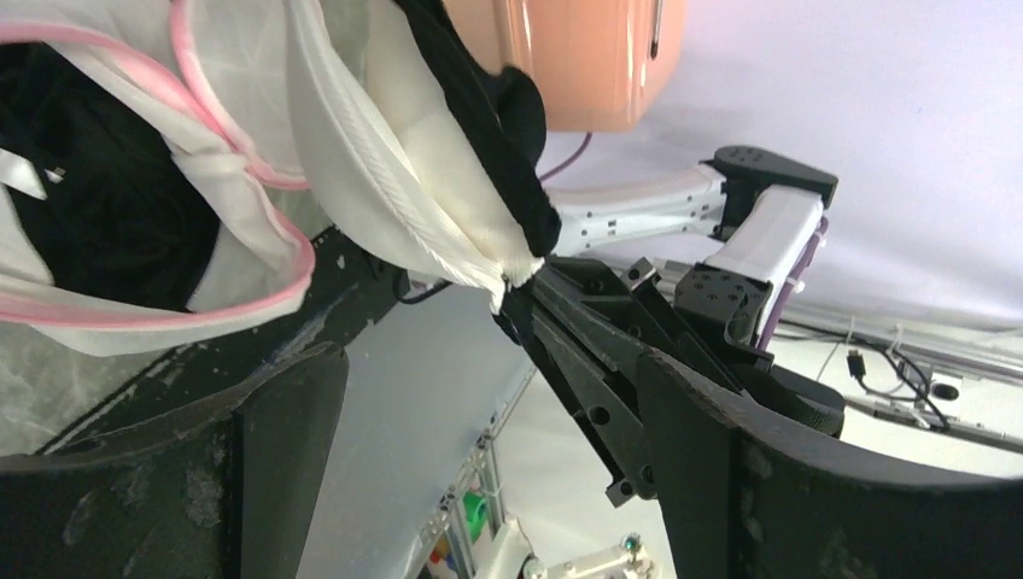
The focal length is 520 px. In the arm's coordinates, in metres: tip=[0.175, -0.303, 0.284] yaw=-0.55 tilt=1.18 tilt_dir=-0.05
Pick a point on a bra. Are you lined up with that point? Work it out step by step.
Bra: at (398, 157)
Going straight down, the gripper lands at: (70, 244)
Error right in the image ≈ 0.018 m
Error up in the image ≈ 0.050 m
Image right, in the arm's axes = (cos(yaw), sin(yaw)) = (cos(-0.55), sin(-0.55)) = (0.853, -0.523)
Image up, in the arm's axes = (-sin(yaw), cos(yaw)) = (0.523, 0.853)
Move = error right × image right + error up × image up = 0.018 × (0.853, -0.523) + 0.050 × (0.523, 0.853) = (0.042, 0.033) m
Target = tip + move = (0.175, -0.303) + (0.042, 0.033) = (0.217, -0.270) m
Length of the move = √(0.042² + 0.033²) = 0.053 m
Lined up (within 0.02 m)? 0.053 ≥ 0.02, so no
